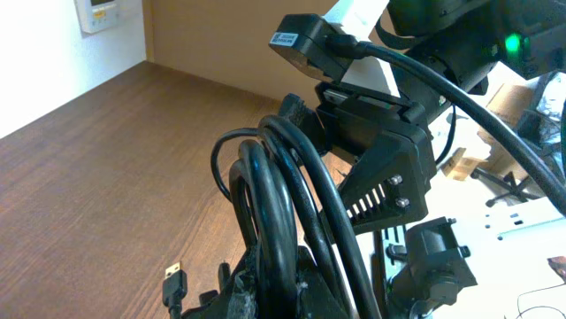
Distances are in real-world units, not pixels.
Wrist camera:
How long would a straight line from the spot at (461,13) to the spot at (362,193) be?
0.144 m
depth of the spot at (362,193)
0.164 m
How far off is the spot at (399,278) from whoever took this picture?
0.433 m
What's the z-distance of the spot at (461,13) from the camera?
0.193 m
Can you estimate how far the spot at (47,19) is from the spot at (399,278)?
0.796 m
